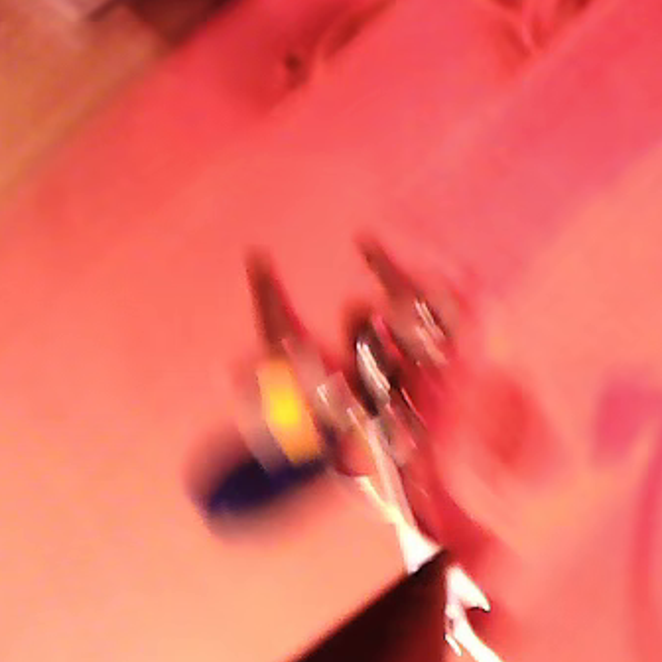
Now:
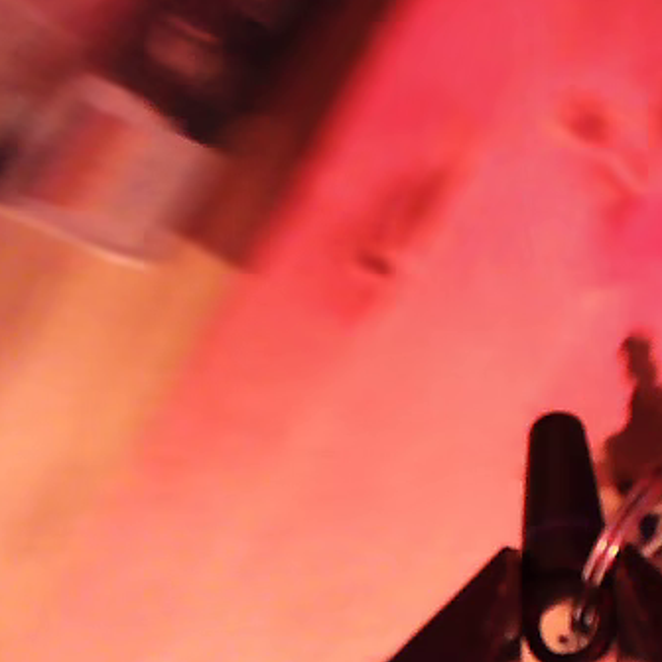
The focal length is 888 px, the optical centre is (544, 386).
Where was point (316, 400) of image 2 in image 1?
[212, 172]
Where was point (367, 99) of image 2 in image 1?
out of view
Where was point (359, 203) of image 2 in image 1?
[295, 18]
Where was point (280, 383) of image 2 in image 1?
[184, 152]
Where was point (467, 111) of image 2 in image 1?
out of view
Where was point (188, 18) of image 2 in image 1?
out of view
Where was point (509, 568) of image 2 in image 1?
on the gripper
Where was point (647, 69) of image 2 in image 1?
out of view
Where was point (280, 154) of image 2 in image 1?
out of view
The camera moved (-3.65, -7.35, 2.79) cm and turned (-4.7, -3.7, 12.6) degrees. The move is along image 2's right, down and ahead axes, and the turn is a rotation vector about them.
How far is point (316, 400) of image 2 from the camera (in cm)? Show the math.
In image 1: (212, 172)
Lens distortion: small
Without the rotation = (212, 172) rotated by (4.7, 3.7, -12.6) degrees = (224, 172)
Shift in y = 172 - 400 = -228 px
Pixels from centre = 172 - 386 = -214 px
Depth = (focal length * move down - pixels from centre * move ahead) / shift = (888 * (-7.35) - (-214) * 2.79) / (-228) = (-6526.8 - (-597.06)) / (-228) = -5929.74 / (-228) = 26.0 cm
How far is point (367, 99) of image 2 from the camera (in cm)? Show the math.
In image 1: out of view, so can't triangulate
Depth ≈ 27.1 cm
